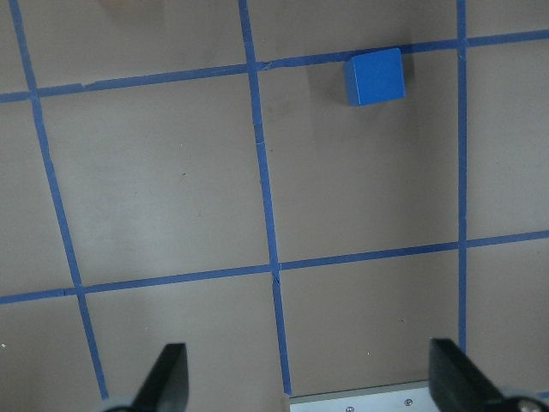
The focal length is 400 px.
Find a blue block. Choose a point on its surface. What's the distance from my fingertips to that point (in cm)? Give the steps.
Where the fingertips would meet: pixel (305, 349), depth: about 16.0 cm
Blue block: pixel (374, 76), depth: about 40.4 cm
Ahead = object depth - fingertip depth = 40.4 - 16.0 = 24.4 cm
Right of the fingertips: about 8.8 cm
Down from the fingertips: about -18.9 cm
Straight-line distance = sqrt(ahead^2 + right^2 + down^2) = sqrt(24.4^2 + 8.8^2 + (-18.9)^2) = 32.1 cm
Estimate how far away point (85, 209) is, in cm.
47.5
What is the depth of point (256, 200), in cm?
48.1
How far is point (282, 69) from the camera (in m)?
0.447
